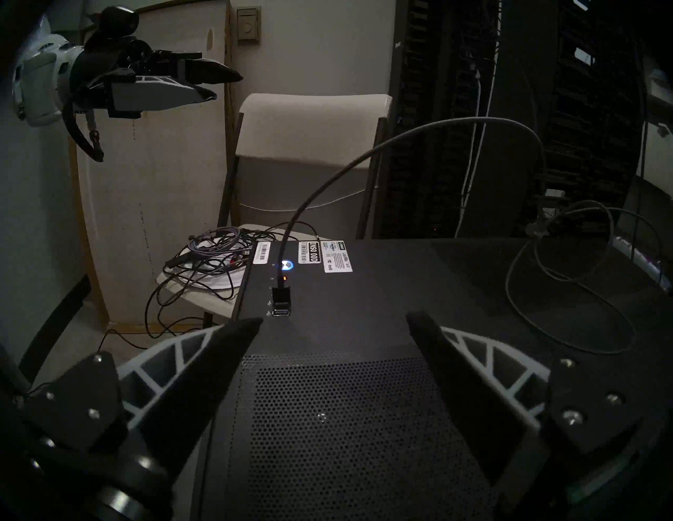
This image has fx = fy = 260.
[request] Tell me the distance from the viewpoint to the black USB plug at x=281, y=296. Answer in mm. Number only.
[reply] 226
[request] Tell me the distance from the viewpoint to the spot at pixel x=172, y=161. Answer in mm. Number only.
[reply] 837
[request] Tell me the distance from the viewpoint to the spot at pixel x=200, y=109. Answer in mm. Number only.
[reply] 799
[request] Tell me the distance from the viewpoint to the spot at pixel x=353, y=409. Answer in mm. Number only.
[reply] 151
